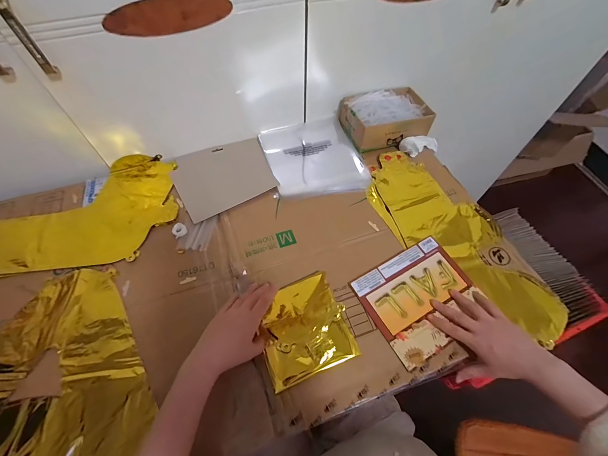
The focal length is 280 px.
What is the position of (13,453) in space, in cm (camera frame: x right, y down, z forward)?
(-38.3, 29.8, 37.5)

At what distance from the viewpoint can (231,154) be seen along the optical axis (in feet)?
2.28

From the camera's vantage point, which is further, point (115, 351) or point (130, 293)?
point (130, 293)

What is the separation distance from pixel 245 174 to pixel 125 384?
1.496ft

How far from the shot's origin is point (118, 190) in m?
0.62

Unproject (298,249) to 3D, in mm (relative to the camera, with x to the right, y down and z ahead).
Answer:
(-11, 41, 544)

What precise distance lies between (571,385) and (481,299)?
15.2 centimetres

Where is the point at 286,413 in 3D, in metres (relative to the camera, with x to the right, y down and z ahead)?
(-0.025, 0.267, 0.409)

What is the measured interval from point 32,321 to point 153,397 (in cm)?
25.1

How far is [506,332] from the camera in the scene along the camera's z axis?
1.428 ft

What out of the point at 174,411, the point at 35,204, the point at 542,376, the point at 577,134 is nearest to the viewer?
the point at 174,411

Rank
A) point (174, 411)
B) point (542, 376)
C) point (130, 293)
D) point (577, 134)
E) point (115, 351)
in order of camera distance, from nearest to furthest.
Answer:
1. point (174, 411)
2. point (542, 376)
3. point (115, 351)
4. point (130, 293)
5. point (577, 134)

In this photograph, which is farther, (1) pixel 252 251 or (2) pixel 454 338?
(1) pixel 252 251

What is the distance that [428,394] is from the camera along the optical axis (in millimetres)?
758

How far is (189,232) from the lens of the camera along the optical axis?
55.3 cm

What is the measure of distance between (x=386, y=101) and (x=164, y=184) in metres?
0.54

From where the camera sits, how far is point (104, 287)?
19.33 inches

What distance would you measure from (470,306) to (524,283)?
0.13 meters

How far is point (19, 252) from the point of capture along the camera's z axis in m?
0.53

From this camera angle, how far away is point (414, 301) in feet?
1.61

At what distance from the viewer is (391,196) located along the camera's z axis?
61.5 cm

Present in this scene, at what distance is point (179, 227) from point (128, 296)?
14.9 cm

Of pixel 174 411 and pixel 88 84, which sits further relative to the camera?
pixel 88 84
